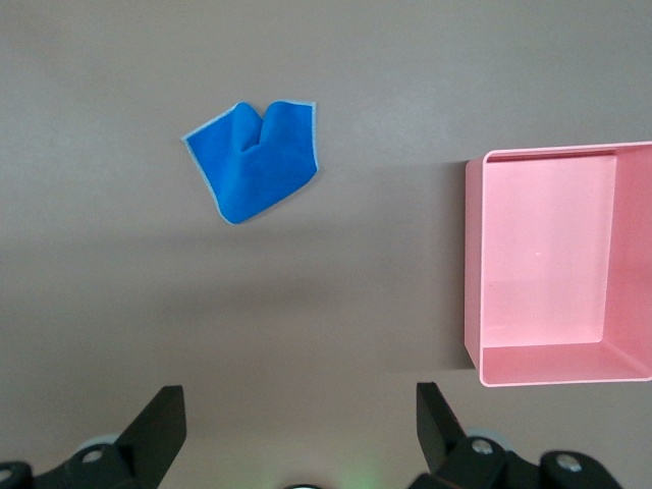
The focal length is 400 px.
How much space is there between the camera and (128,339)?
657 mm

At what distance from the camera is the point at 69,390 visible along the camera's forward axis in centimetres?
67.8

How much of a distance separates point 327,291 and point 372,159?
217mm

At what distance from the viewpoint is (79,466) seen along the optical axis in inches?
3.92

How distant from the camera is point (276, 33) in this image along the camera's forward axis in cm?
56.0

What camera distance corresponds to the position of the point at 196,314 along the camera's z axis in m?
0.644

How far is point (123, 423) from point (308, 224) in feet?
1.584

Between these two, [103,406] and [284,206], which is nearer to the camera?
[284,206]

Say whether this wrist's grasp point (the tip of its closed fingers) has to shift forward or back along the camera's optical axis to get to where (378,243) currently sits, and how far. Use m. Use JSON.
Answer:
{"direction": "forward", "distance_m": 0.449}

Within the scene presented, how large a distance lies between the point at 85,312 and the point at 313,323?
1.248 ft

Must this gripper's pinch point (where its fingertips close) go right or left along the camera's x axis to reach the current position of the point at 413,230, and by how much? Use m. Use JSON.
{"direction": "right", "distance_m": 0.141}

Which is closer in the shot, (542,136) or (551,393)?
(542,136)

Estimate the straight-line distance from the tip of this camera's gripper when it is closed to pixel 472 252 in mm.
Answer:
460

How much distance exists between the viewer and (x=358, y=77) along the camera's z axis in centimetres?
56.8

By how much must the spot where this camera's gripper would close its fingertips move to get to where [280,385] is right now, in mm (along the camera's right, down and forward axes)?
(-70, 176, 500)

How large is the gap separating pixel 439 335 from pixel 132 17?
26.22 inches

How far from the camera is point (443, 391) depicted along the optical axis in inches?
25.86

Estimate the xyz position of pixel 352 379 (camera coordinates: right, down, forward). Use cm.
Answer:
(4.1, 22.3, 65.8)

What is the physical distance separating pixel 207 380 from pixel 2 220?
41.7 centimetres

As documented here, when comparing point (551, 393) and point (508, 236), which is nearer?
point (508, 236)

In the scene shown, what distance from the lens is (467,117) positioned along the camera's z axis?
573 millimetres

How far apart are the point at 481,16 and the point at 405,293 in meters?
0.415

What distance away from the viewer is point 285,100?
1.892 feet

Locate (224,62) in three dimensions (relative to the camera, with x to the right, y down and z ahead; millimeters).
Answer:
(-151, -267, 570)

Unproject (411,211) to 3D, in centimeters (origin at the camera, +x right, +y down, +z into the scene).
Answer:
(12.6, -5.3, 60.2)
